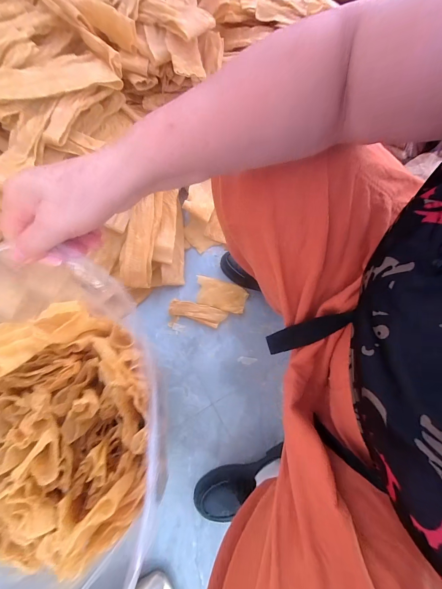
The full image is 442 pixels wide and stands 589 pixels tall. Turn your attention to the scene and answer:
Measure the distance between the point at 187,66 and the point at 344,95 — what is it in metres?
0.586

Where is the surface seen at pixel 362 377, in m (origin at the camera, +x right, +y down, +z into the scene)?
(0.115, 0.068, 0.223)

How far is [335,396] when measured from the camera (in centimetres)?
34.0

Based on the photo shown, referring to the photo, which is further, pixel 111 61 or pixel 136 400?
pixel 111 61

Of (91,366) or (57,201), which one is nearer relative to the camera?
(57,201)

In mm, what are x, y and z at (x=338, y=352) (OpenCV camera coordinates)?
(146, 73, 340)

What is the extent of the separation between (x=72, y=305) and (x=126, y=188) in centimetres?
19.3

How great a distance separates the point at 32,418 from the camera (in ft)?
1.012

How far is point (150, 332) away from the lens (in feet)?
2.285

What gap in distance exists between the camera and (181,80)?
72.9 cm

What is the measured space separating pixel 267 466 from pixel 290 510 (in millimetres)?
270

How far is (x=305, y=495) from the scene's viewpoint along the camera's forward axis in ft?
0.956

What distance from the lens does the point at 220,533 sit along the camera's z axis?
0.561 m

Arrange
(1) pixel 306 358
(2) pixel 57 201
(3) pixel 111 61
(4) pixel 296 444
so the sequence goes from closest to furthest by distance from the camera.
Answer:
(2) pixel 57 201 < (4) pixel 296 444 < (1) pixel 306 358 < (3) pixel 111 61

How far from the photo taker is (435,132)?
0.760ft

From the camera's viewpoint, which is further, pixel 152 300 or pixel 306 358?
pixel 152 300

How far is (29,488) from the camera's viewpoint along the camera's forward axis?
0.981 ft

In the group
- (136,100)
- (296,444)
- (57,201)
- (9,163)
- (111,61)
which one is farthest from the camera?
(136,100)

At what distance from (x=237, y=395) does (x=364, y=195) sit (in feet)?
1.688

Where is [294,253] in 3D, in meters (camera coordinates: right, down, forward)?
(0.089, -0.050, 0.332)

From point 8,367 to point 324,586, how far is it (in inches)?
14.48

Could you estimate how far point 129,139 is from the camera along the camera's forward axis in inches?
8.06

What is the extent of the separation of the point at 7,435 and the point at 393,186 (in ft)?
1.675
